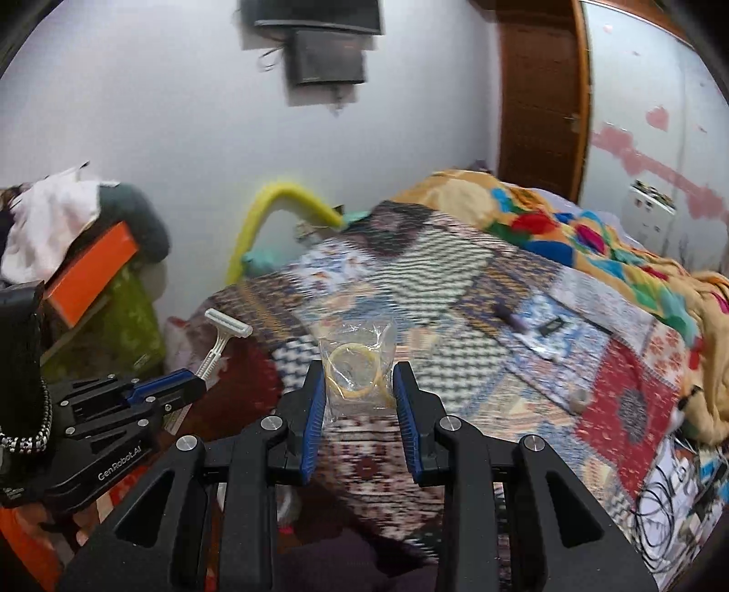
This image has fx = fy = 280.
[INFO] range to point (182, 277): 104 centimetres
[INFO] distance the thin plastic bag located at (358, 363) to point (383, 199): 171 centimetres
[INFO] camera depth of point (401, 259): 67 centimetres
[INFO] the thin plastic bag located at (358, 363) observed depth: 13 centimetres
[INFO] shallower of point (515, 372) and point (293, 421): Point (293, 421)
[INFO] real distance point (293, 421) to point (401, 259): 62 centimetres
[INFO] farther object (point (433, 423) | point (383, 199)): Point (383, 199)
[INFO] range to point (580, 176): 140 centimetres
